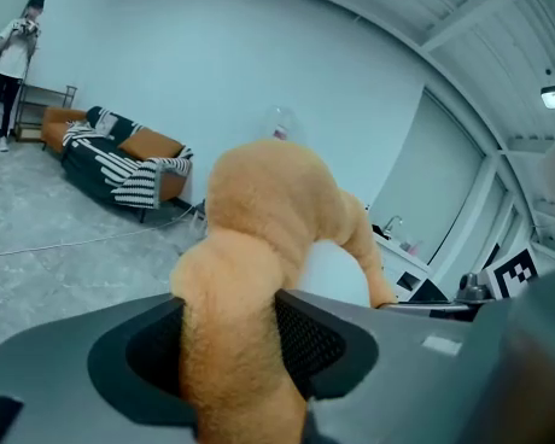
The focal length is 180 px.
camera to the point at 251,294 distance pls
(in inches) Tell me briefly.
Roughly 3.6in.
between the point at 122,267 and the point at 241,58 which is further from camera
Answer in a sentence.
It would be the point at 241,58.
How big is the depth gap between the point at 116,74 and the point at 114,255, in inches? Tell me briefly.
Roughly 13.5in.
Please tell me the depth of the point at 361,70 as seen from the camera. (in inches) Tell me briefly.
56.0in, roughly.
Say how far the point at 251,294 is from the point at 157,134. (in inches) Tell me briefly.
Straight line: 78.0in.
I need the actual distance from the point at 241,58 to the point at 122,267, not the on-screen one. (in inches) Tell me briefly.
Approximately 79.6in.
